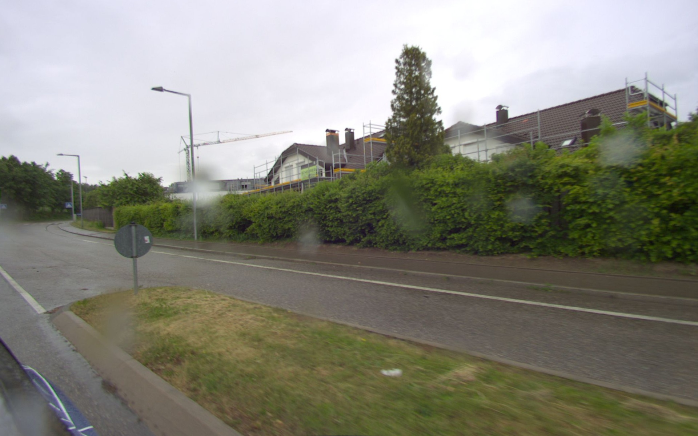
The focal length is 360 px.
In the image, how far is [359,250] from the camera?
13053 mm

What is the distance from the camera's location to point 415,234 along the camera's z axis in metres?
11.7

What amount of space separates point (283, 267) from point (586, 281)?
7.99 m

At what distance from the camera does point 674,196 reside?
7.45 metres

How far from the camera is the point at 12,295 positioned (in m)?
7.54

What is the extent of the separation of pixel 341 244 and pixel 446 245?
18.1 ft

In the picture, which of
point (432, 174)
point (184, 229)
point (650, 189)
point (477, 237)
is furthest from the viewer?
point (184, 229)

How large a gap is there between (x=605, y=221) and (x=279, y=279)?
1192cm

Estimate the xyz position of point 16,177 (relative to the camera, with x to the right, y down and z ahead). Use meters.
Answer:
(-64.89, -7.50, 71.96)

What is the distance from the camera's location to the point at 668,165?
25.2 feet

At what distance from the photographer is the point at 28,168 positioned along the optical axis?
77287 mm

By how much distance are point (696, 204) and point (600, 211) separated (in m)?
1.60

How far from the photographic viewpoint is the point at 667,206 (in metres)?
7.65

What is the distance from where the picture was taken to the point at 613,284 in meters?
7.92

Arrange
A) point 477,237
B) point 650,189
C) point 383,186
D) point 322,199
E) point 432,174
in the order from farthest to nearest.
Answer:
point 322,199 > point 383,186 > point 432,174 > point 477,237 > point 650,189

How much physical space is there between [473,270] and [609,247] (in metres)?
3.17

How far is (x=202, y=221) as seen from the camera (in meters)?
20.6

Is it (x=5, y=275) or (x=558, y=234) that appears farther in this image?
(x=5, y=275)

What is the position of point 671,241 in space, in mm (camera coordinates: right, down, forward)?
(6828, 490, 7553)

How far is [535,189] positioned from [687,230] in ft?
10.1

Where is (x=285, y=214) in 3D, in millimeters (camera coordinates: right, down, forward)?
(-2531, -72, 15693)

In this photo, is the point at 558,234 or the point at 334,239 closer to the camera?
the point at 558,234
